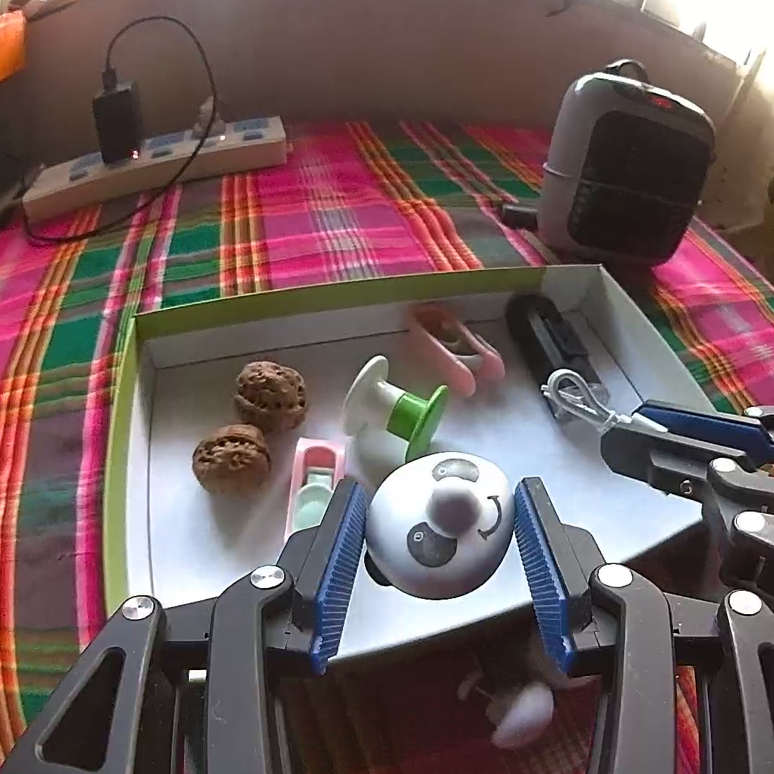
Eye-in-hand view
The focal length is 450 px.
(1) If the pink clip near (445, 343) were put where the round white panda toy near (440, 519) is and the round white panda toy near (440, 519) where the pink clip near (445, 343) is, would the round white panda toy near (440, 519) be moving away from the camera?
Solution: yes
(2) If a grayscale depth render shows close things white and distant things black, which would be whiter, the round white panda toy near (440, 519) or the pink clip near (445, 343)?
Solution: the round white panda toy
(3) Sliding a ruler held flat across the picture from its top edge downward, which of the pink clip near (445, 343) or the round white panda toy near (440, 519) does the ruler reach first?
Solution: the pink clip
